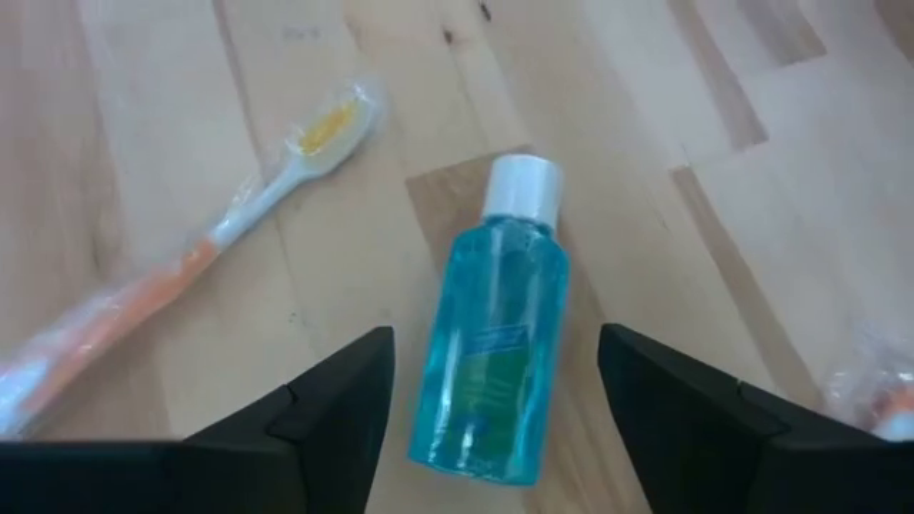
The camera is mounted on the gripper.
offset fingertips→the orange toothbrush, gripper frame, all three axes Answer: Left by 8.4 cm, then up by 1.1 cm, then forward by 3.4 cm
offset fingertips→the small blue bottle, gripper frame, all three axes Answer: Left by 0.2 cm, then down by 0.8 cm, then forward by 0.6 cm
